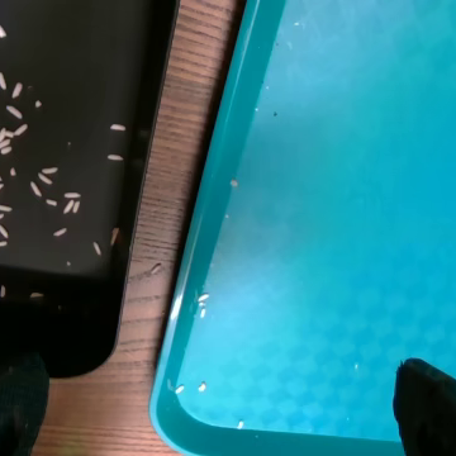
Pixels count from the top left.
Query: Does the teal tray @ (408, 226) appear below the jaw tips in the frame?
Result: No.
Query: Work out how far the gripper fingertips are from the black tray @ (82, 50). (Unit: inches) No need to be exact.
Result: 5 in, roughly.
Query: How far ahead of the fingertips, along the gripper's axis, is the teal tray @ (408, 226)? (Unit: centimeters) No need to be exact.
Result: Looks like 12 cm.
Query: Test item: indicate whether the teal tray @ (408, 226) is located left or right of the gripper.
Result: Pretty sure it's right.
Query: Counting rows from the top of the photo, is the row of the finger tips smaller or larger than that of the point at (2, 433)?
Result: The row number is smaller for the finger tips.
